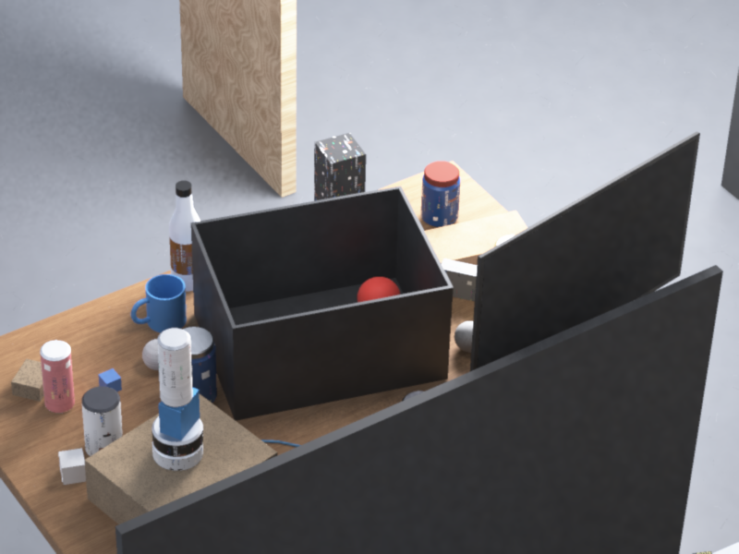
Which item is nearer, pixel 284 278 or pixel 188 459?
pixel 188 459

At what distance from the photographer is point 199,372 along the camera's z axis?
414.1 cm

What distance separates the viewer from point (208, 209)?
5.743 meters

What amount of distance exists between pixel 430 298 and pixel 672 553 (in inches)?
31.67

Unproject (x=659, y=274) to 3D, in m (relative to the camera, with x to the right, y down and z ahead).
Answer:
(0.530, -0.004, 4.308)

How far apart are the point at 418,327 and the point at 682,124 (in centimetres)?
206.6

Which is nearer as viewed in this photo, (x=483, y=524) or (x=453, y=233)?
(x=483, y=524)

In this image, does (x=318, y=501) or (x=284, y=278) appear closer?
(x=318, y=501)

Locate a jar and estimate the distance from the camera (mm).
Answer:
(441, 194), 4551 mm

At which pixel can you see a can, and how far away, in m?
[101, 418], 4.031 m

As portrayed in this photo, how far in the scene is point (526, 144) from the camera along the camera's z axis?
5970mm

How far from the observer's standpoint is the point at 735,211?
577.9 centimetres

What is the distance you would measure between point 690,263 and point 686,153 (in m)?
1.495

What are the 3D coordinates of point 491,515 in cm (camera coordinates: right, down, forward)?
(21.5, 41.9, 413.1)

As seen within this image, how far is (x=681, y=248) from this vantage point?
4.317 meters

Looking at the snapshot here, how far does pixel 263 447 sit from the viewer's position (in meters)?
3.999

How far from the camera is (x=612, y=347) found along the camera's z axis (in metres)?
4.046

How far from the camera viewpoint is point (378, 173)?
19.249 ft

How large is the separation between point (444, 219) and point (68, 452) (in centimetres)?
95.0
